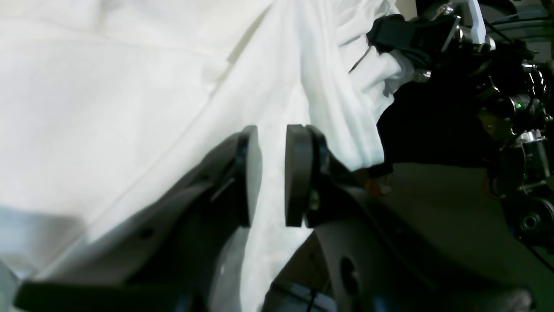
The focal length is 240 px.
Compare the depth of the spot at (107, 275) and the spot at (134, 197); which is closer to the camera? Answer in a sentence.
When the spot at (107, 275) and the spot at (134, 197) are compared by distance to the camera, the closer is the spot at (107, 275).

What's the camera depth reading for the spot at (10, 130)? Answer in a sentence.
The distance between the lens and the spot at (10, 130) is 8.7 centimetres.

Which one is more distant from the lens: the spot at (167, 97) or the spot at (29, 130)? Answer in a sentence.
Comparing how far the spot at (167, 97) and the spot at (29, 130) are from the camera, the farther is the spot at (167, 97).

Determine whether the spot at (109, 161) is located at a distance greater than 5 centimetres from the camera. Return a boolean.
True

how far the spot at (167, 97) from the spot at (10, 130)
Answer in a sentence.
The spot at (167, 97) and the spot at (10, 130) are 6.1 centimetres apart.

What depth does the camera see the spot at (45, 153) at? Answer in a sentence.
The spot at (45, 153) lies at roughly 9.4 centimetres from the camera.

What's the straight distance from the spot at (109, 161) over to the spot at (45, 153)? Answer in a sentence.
The estimated distance from the spot at (45, 153) to the spot at (109, 161) is 2.2 centimetres.

